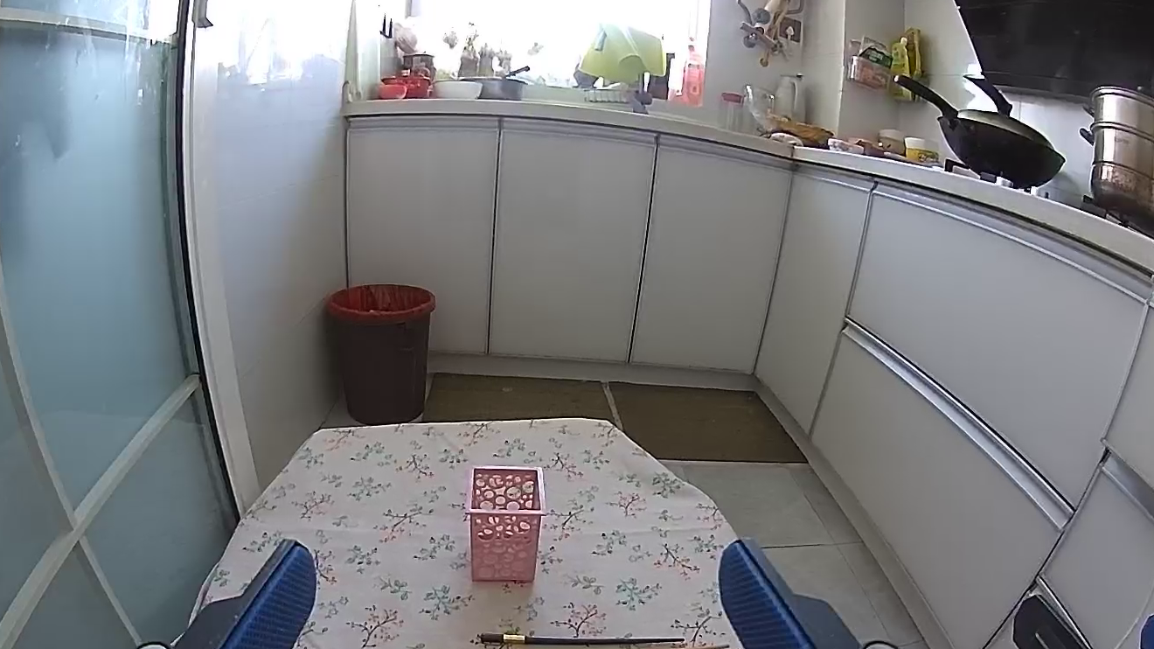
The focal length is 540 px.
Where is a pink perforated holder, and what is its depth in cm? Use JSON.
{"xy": [506, 523], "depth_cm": 51.3}
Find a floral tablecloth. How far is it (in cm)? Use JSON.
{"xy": [362, 520], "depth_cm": 61.8}
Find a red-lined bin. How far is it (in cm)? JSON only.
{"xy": [380, 352], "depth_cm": 120.7}
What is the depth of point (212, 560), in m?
0.56
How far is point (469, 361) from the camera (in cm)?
153.5
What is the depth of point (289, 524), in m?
0.60
